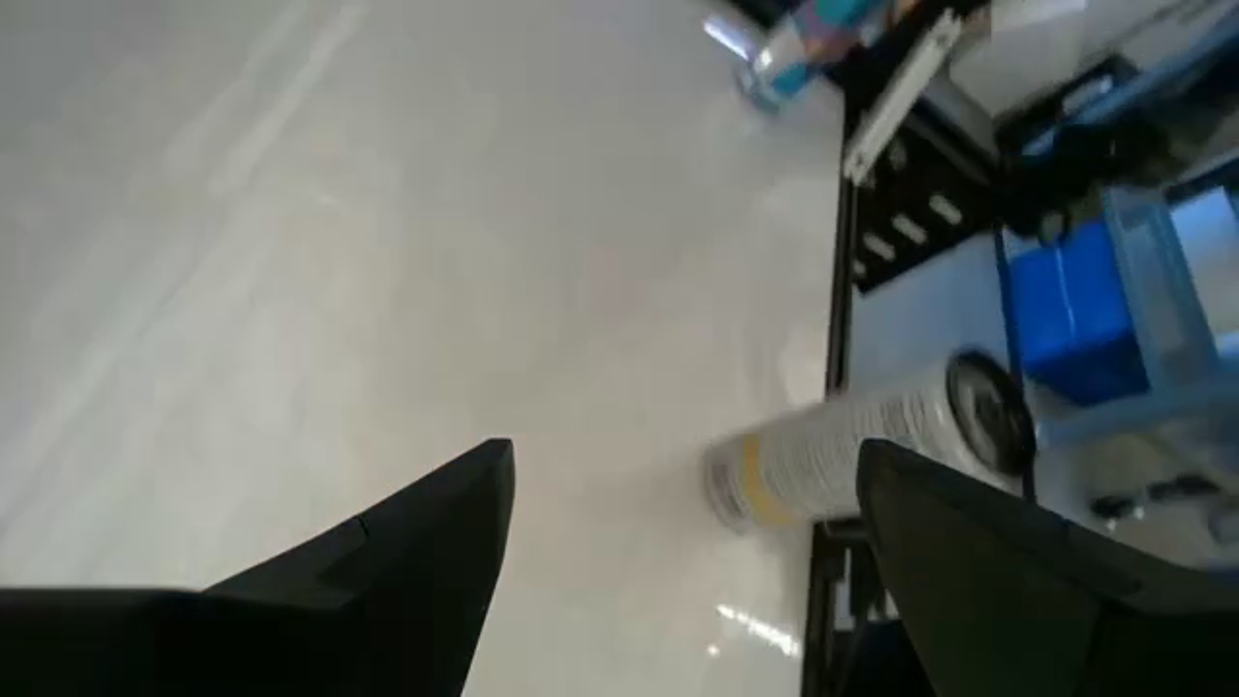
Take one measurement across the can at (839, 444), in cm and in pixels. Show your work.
True size: about 16.6 cm
Edges: (702, 467), (1029, 414)
Size in the image = sqrt((1029 - 702)^2 + (467 - 414)^2) = 331 px
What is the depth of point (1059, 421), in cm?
204.0
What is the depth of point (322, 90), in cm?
32.6
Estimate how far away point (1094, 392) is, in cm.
218.7
